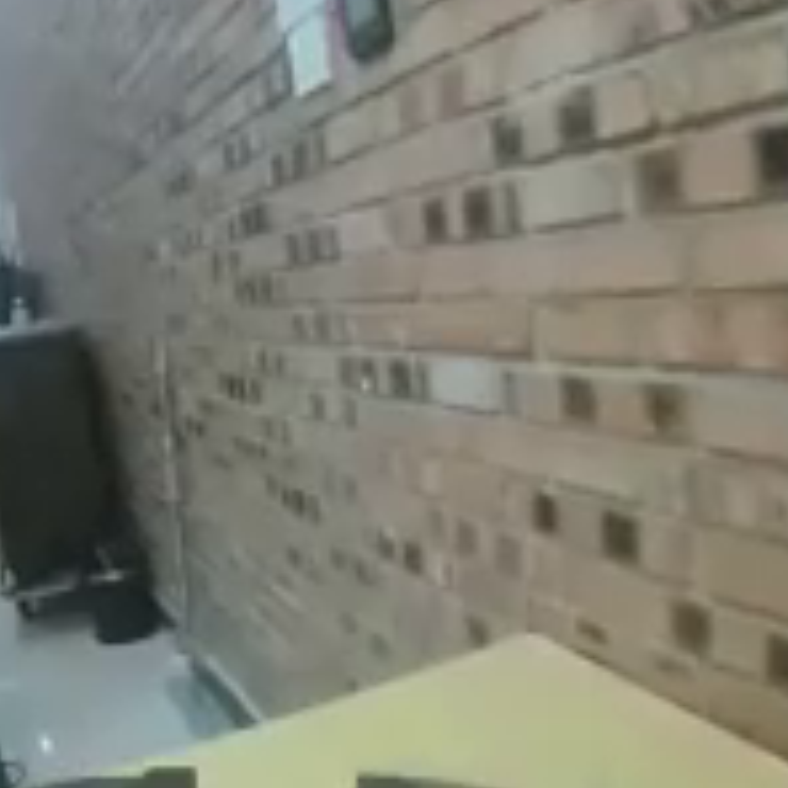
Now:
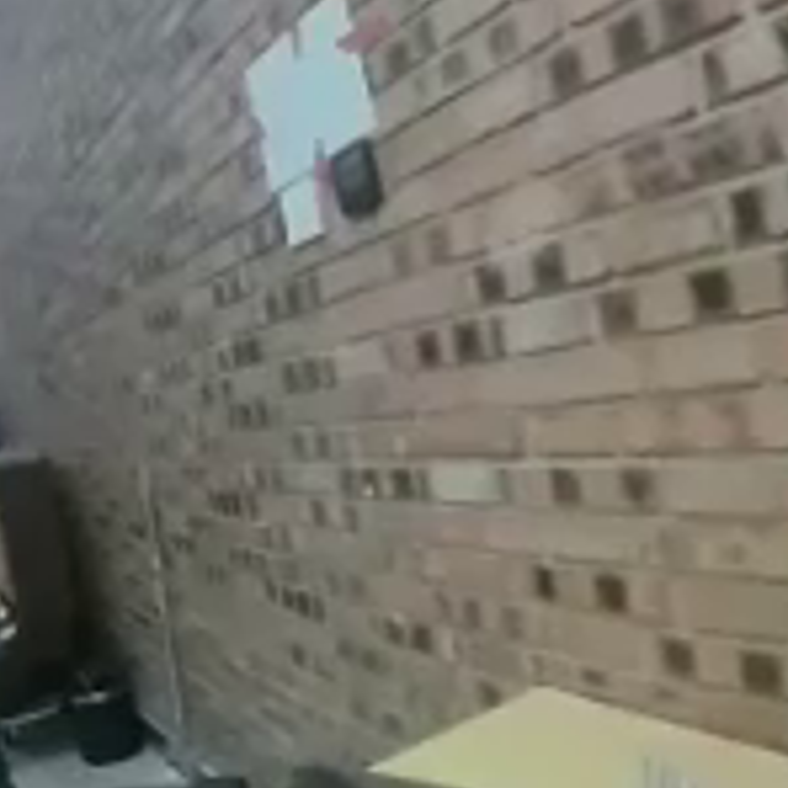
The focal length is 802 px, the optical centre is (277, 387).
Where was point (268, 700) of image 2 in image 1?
[266, 599]
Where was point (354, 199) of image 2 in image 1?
[362, 38]
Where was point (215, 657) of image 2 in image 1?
[219, 549]
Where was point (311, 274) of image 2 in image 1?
[318, 129]
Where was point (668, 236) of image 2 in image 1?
[730, 78]
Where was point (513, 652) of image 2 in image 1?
[506, 587]
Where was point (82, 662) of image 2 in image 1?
[104, 539]
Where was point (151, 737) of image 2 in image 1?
[163, 621]
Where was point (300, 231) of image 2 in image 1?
[308, 79]
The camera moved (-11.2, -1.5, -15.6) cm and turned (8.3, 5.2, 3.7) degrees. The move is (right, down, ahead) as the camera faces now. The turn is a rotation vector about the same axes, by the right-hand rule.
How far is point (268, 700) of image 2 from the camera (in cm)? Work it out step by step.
Match in image 1: (266, 599)
Lens distortion: too large to triangulate
Depth ≈ 168.9 cm
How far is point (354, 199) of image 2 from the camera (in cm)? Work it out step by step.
Match in image 1: (362, 38)
Lens distortion: too large to triangulate
Depth ≈ 109.6 cm
